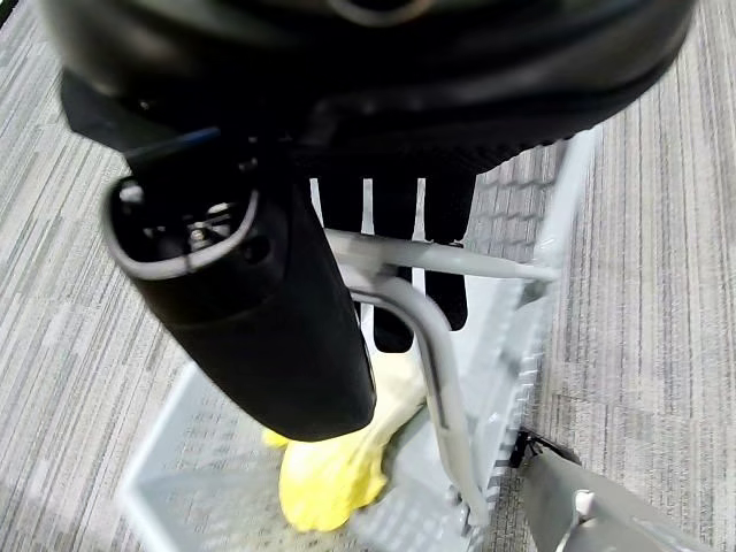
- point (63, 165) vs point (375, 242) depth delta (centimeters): 99
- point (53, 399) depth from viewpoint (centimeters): 80
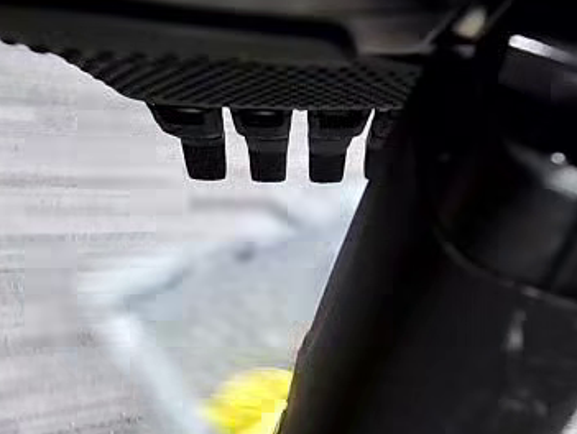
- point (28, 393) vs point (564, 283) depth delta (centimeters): 57
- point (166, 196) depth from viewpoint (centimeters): 86
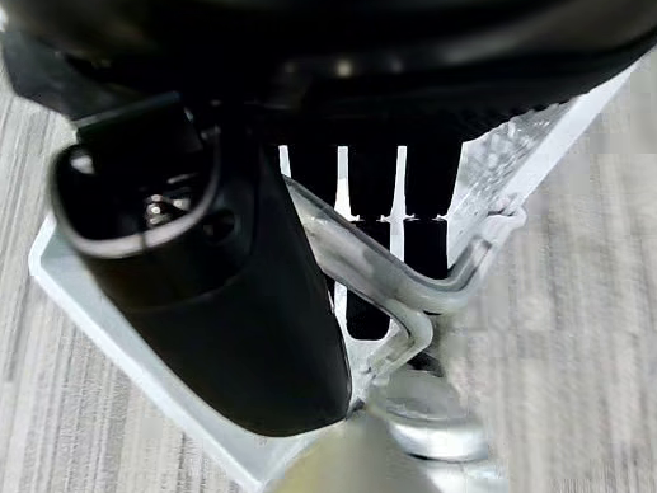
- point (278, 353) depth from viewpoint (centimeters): 7
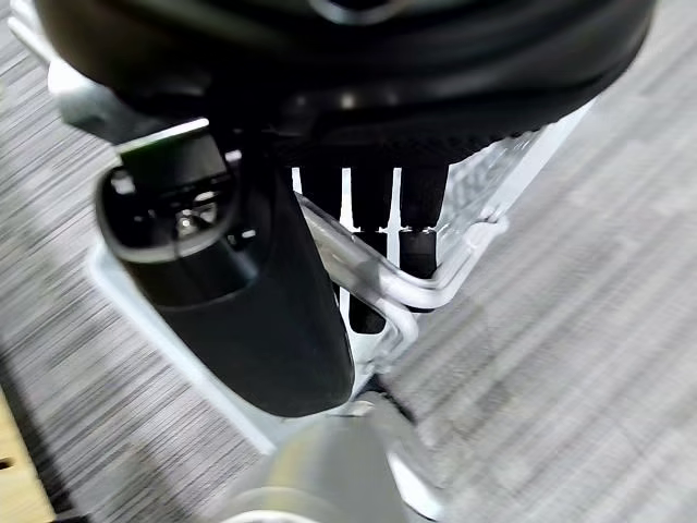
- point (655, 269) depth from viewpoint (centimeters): 60
